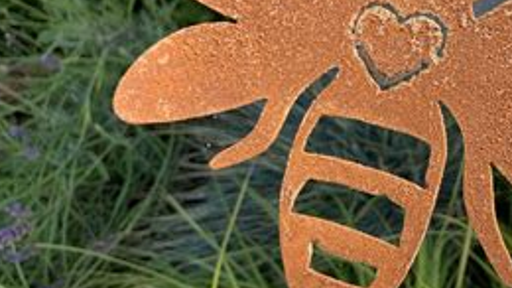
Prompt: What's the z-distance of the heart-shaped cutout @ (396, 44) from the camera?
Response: 59.9 centimetres.

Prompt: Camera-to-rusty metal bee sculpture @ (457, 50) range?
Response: 59.7 centimetres.

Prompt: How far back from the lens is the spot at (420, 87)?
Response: 60.1 centimetres.

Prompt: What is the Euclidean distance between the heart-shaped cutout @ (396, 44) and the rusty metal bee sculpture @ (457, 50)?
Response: 2.9 centimetres.

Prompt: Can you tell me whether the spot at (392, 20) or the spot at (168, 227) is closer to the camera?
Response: The spot at (392, 20).

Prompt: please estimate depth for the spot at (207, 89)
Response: 62.6 centimetres.

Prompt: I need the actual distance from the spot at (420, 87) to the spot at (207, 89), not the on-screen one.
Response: 10.7 centimetres.

